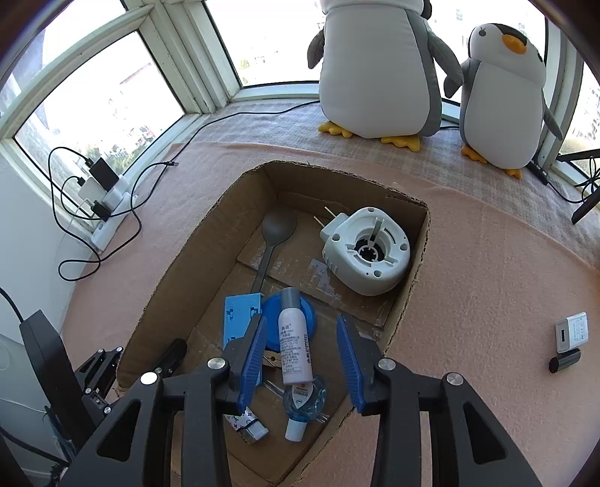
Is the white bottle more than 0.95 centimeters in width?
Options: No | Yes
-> Yes
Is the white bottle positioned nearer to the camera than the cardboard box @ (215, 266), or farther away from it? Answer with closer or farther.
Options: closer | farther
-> closer
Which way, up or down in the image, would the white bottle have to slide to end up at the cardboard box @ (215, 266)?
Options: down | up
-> up
